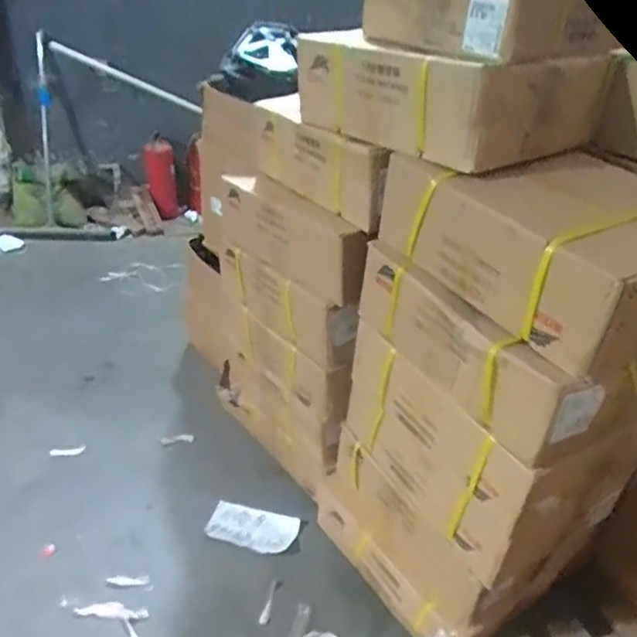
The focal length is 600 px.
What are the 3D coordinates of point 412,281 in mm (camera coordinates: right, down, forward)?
(159, -62, 1021)

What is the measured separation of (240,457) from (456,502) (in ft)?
2.605

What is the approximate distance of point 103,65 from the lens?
2547 millimetres

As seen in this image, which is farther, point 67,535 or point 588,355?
point 67,535

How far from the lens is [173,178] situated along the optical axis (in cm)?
279.6

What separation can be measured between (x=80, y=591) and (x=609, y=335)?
1.243 metres

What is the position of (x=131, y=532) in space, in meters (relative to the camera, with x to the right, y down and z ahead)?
(-0.450, 0.515, 1.458)

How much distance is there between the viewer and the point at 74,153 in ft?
8.118

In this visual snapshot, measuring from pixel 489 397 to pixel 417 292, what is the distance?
206 millimetres

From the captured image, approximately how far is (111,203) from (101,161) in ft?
0.637

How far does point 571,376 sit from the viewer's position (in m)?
0.819

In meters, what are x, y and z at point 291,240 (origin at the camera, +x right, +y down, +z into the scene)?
(-0.060, -0.172, 1.327)

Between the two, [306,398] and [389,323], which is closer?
[389,323]

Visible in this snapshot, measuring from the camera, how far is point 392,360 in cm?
111.9

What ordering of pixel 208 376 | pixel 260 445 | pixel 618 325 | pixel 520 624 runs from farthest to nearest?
pixel 208 376, pixel 260 445, pixel 520 624, pixel 618 325

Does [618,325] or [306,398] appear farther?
[306,398]

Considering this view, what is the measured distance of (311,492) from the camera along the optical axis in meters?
1.520

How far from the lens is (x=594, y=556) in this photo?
1309mm

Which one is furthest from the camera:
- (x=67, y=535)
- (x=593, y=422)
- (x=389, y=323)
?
(x=67, y=535)

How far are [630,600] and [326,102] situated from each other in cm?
120.8

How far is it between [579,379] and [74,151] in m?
2.269

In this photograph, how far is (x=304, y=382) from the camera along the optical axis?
55.25 inches

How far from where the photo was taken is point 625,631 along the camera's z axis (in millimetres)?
1291
